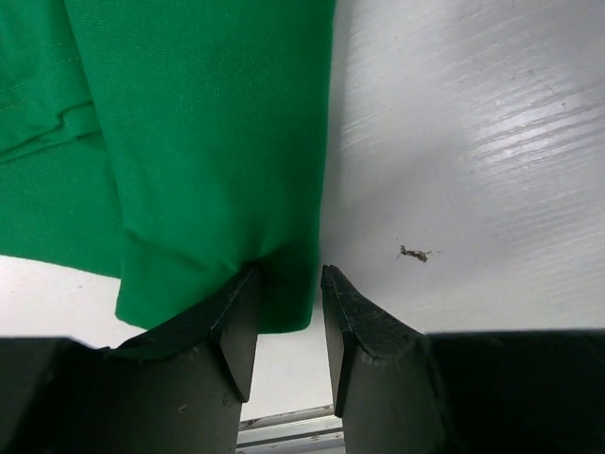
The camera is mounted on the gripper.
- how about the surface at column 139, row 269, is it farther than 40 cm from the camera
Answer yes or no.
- No
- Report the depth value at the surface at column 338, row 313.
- 9.6 cm
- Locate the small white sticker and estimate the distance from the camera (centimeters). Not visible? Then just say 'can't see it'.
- can't see it
